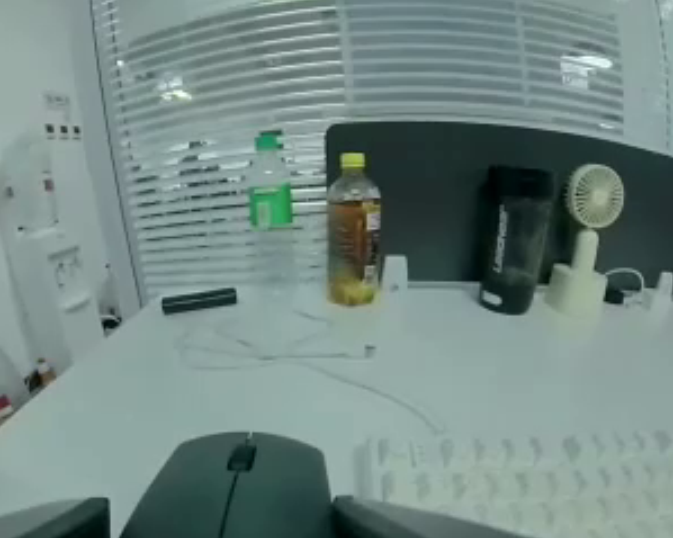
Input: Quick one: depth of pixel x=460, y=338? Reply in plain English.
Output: The distance between the lens and pixel x=460, y=338 is 411mm.
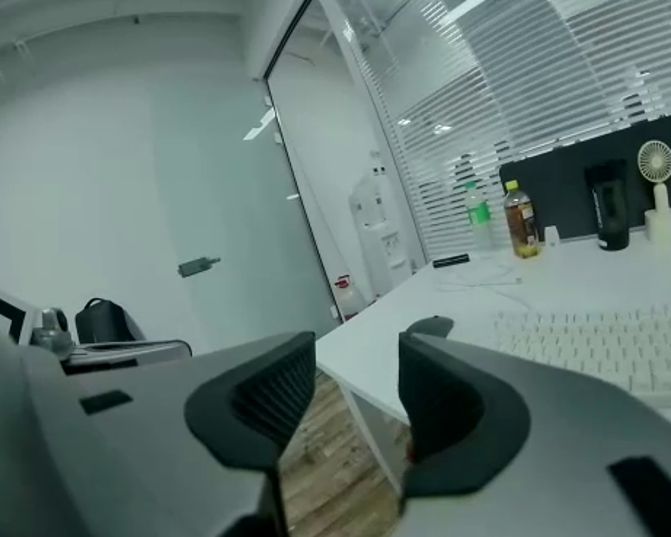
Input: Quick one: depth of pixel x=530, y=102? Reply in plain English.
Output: The distance between the lens and pixel x=530, y=102 is 364mm.
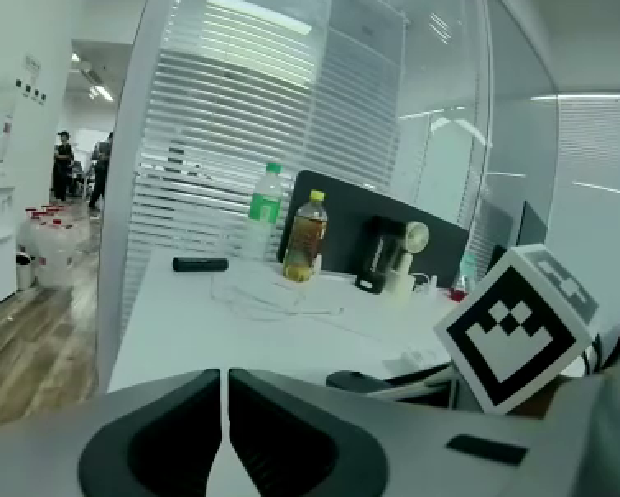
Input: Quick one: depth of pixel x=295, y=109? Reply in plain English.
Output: The distance between the lens and pixel x=295, y=109 is 610mm.
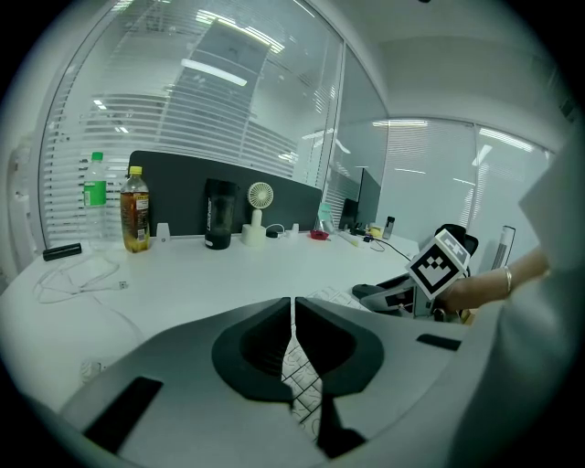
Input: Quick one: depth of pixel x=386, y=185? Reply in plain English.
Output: The distance between the lens and pixel x=386, y=185 is 1574mm.
